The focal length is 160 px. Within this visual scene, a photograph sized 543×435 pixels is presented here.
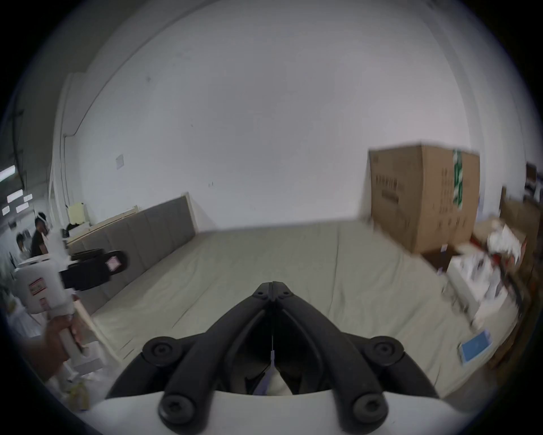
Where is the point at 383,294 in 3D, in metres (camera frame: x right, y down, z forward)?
(0.385, 0.261, 0.423)

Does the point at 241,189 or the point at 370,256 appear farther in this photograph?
the point at 241,189

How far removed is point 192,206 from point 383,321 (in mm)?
1532

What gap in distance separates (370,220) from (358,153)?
1.623 feet

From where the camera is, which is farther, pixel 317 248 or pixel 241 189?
pixel 241 189

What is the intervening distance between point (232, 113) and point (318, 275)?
123.0 centimetres

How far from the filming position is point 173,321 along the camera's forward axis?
16.80 inches

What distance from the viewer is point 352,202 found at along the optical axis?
111.3 centimetres

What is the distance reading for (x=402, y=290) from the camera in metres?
0.41

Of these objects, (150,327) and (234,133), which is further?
(234,133)

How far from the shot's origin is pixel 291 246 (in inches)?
34.84

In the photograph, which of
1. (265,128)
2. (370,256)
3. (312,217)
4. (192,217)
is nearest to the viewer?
(370,256)

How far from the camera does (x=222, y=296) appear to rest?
559 mm

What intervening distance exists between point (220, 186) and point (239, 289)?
2.969ft

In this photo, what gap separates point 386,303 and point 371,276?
148 mm

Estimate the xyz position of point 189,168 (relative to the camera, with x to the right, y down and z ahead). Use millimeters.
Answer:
(-719, -437, 1254)

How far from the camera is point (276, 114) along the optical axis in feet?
3.29

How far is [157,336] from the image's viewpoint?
0.35 meters

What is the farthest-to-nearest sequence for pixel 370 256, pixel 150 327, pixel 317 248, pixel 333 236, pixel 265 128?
pixel 265 128, pixel 333 236, pixel 317 248, pixel 370 256, pixel 150 327

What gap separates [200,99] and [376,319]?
1.73m

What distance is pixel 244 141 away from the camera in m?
1.11

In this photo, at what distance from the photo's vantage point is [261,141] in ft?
3.58

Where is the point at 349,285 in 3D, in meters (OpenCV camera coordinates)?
(0.286, 0.247, 0.513)
